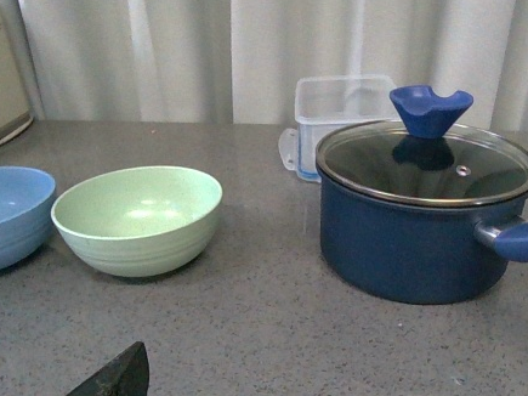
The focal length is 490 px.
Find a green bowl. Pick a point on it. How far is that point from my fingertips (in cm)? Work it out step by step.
Where the fingertips would meet: pixel (335, 356), depth ~ 10.0 cm
Green bowl: pixel (140, 220), depth ~ 44.0 cm
Forward = object depth - fingertip depth = 44.0 - 10.0 = 34.0 cm
Right of the fingertips ~ -15.1 cm
Down from the fingertips ~ -4.7 cm
Straight-line distance = sqrt(forward**2 + right**2 + down**2) = sqrt(34.0**2 + (-15.1)**2 + (-4.7)**2) = 37.5 cm
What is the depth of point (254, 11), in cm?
65.5
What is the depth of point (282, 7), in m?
0.654
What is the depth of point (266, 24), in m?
0.665
